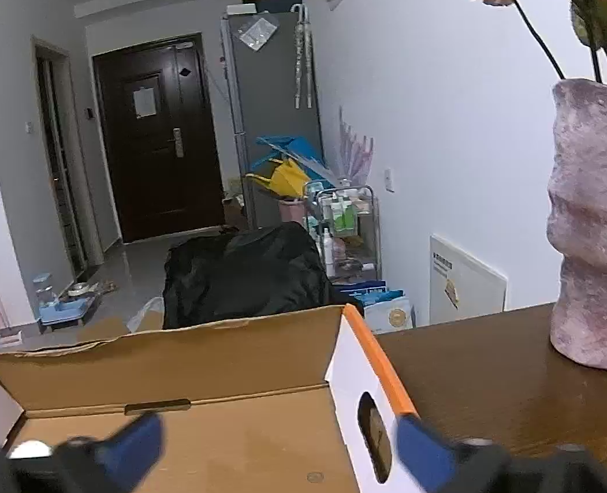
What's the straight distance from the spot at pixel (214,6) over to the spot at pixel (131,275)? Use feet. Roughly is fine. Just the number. 10
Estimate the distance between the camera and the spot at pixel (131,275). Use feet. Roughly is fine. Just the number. 11
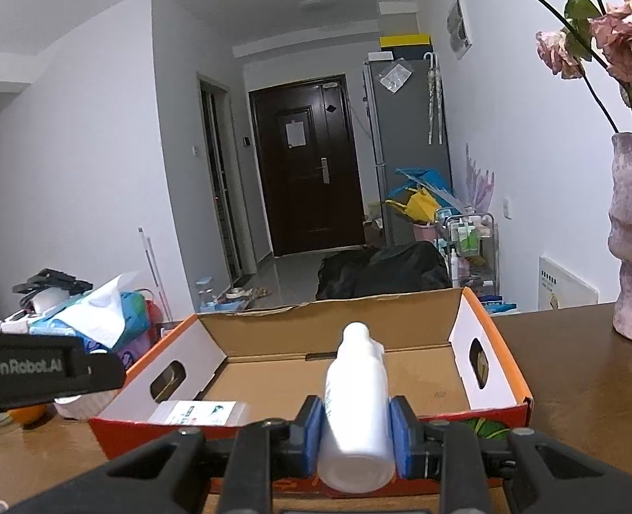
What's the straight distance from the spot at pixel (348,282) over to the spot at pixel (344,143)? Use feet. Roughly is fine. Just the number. 11
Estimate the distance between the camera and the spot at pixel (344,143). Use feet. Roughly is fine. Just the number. 15
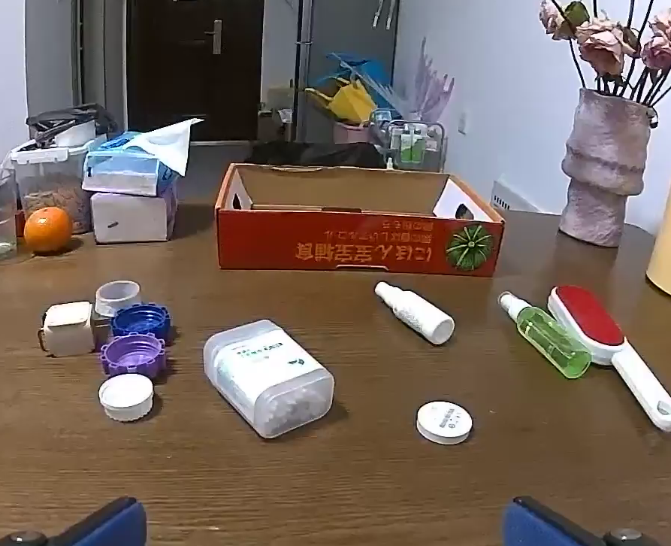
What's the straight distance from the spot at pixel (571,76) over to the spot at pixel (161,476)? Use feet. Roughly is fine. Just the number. 5
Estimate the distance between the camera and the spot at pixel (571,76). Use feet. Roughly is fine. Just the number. 5
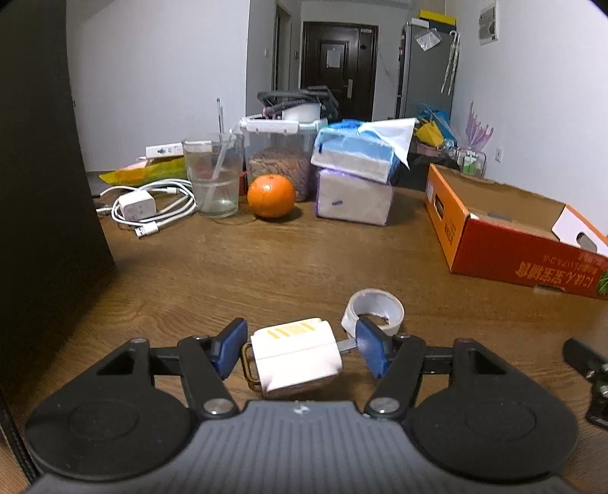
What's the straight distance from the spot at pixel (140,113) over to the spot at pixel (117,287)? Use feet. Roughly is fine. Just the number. 10
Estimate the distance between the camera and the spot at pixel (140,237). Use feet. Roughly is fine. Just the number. 1
